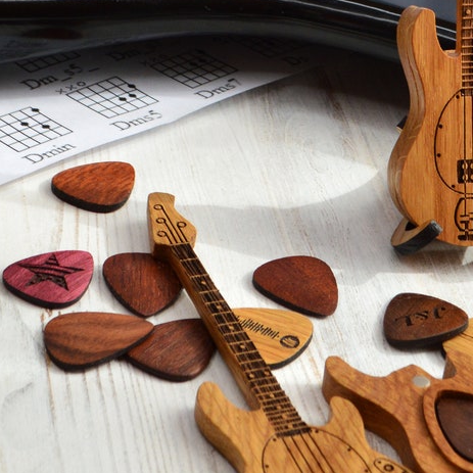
In the actual world, the standing wooden guitar figurine at pixel 454,90 is how far from the guitar pick at pixel 92,337, in inches?
about 5.4 in
How far is the standing wooden guitar figurine at pixel 454,90 from where the picture was taken, in inches?
about 19.8 in
At what distance from the camera does pixel 470,267 appear, in inches?
about 20.8 in
Tell me the distance between the camera and the guitar pick at pixel 92,337. (Unit: inches)
about 18.6 in
In terms of distance from the camera, does pixel 400,437 exceed pixel 133,18? Yes or no?
no
How far is pixel 142,367 from me, looking through this camera, in inches?
about 18.5 in
Give an estimate of the distance between pixel 133,18 and pixel 400,437. (Unit: inches)
about 7.7 in
